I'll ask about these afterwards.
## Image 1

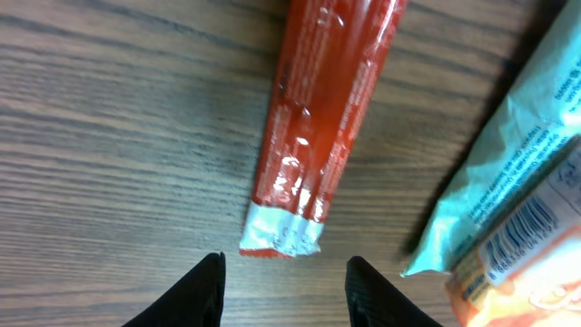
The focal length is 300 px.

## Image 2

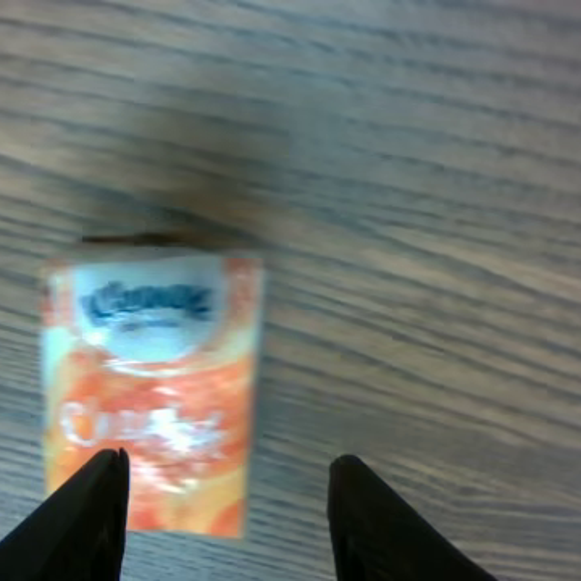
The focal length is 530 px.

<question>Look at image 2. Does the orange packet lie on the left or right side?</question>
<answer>left</answer>
